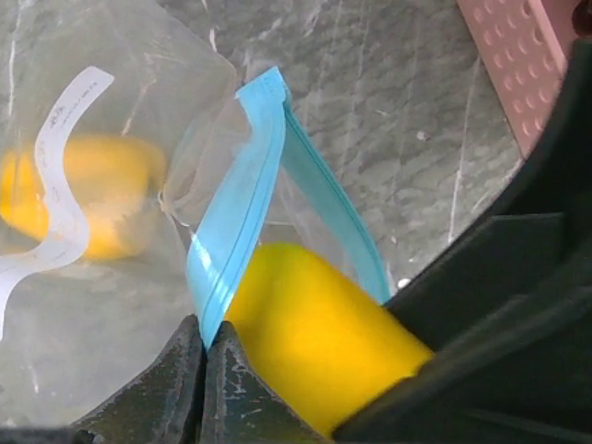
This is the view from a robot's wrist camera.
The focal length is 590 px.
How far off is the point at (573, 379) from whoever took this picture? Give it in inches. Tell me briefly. 5.2 inches, roughly.
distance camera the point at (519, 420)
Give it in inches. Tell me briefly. Roughly 5.3 inches from the viewpoint.
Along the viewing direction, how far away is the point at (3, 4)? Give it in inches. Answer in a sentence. It's 13.8 inches away.
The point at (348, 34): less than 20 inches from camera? Yes
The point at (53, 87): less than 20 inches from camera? Yes
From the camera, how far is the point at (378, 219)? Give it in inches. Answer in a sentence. I'd say 15.1 inches.
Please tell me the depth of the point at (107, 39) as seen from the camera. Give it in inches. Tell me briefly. Looks like 13.9 inches.
